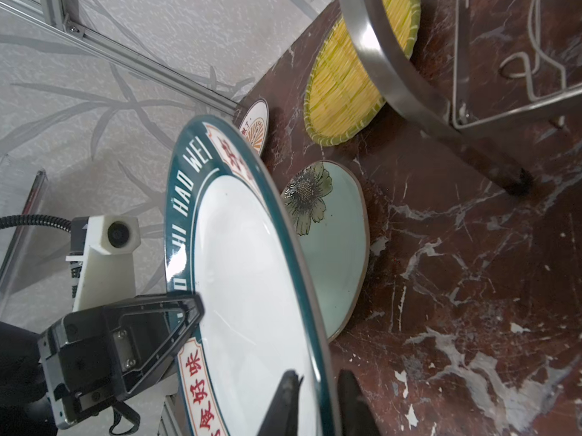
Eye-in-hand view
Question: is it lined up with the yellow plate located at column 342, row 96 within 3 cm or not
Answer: no

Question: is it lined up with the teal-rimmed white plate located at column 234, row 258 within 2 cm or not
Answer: no

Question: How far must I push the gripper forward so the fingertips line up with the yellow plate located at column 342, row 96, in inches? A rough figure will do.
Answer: 12 in

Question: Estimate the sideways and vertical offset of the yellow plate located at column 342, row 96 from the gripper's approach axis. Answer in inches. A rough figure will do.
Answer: right: 2 in / up: 2 in

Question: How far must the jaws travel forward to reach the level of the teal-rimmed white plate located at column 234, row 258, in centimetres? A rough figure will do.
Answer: 8 cm

